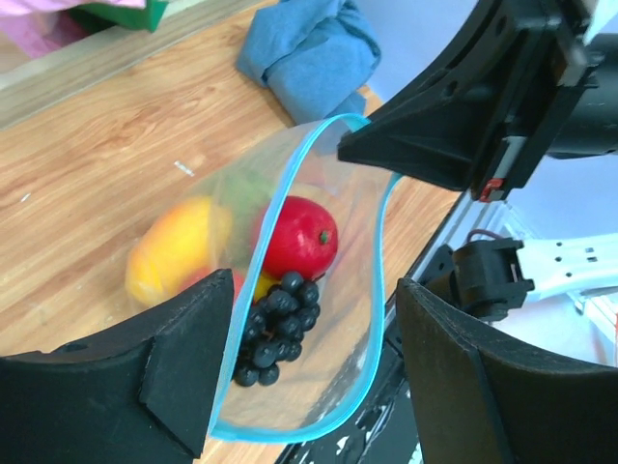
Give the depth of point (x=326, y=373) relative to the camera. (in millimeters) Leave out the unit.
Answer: 254
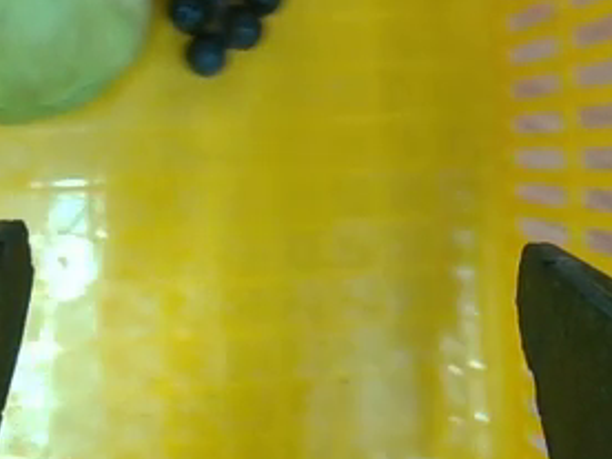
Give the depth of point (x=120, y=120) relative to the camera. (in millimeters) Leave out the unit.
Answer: 360
